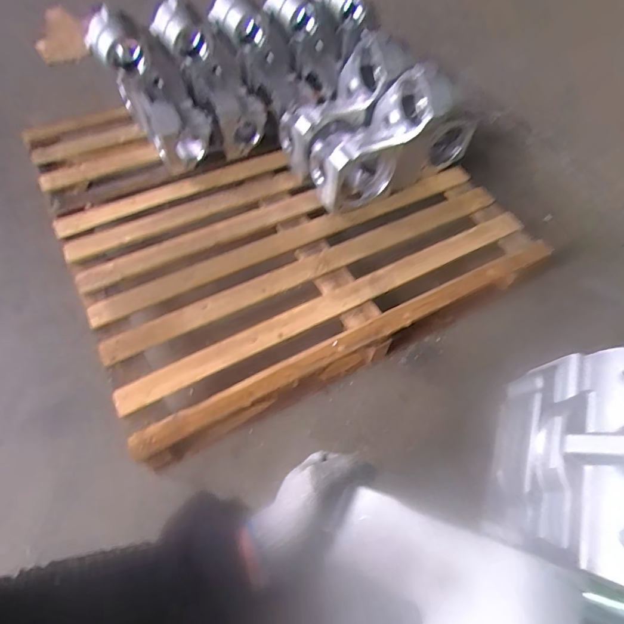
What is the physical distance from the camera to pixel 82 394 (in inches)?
38.34

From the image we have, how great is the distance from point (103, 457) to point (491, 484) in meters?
0.835

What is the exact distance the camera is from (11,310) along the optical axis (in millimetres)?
1070

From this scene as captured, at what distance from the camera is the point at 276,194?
1.198 m

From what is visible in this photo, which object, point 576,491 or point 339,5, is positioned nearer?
point 576,491

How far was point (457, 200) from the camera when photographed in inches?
46.40

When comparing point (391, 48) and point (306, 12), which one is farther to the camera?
point (306, 12)

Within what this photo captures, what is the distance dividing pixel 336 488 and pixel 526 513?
17.2 centimetres

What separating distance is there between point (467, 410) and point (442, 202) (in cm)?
57.8

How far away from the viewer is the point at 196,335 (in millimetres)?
1080

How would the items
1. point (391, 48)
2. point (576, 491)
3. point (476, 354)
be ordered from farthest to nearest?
1. point (476, 354)
2. point (391, 48)
3. point (576, 491)

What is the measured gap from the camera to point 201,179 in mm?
1176

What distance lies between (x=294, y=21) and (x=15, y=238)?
101.1 centimetres

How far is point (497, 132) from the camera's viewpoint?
4.919 ft

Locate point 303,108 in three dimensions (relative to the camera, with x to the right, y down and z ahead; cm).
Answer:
(-2.2, -56.1, 113.5)

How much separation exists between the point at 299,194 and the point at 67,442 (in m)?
0.831

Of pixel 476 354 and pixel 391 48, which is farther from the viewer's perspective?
pixel 476 354

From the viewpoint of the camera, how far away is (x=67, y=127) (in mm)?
1316

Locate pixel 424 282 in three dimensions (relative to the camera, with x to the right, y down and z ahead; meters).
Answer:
(0.279, -0.073, 1.019)

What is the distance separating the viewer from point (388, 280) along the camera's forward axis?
3.353 feet

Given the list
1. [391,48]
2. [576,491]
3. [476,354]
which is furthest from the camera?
[476,354]

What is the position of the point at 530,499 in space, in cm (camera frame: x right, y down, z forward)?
(19.6, 16.9, 36.9)

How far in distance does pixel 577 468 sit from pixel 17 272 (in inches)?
52.71
